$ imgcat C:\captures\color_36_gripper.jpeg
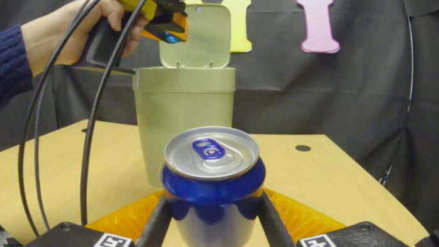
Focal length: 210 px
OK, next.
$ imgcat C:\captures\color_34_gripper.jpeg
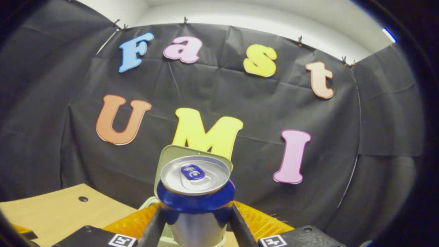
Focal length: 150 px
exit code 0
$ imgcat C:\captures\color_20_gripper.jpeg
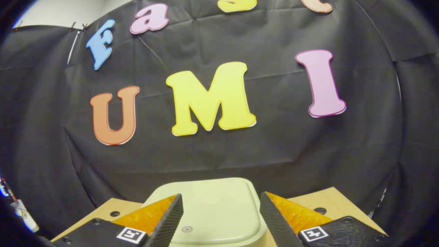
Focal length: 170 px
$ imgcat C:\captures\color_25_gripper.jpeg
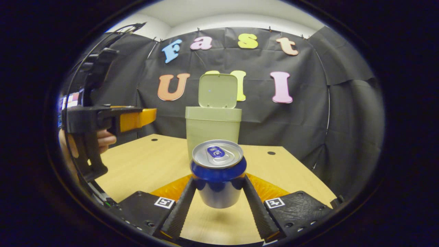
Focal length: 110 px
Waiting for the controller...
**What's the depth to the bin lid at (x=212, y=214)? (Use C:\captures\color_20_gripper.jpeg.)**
21.0 cm

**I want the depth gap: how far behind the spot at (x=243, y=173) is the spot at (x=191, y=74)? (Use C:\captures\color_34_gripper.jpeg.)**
11.4 cm

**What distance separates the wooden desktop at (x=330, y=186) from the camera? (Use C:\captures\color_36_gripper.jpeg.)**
43.0 cm

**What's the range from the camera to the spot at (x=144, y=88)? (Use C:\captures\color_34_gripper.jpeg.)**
75.6 cm

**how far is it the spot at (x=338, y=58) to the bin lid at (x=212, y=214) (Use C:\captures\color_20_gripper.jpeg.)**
73.6 cm

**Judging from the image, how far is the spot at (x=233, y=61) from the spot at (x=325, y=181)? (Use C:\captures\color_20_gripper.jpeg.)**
72.1 cm

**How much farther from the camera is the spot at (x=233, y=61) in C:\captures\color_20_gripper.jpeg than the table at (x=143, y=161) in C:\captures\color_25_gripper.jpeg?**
17.8 cm

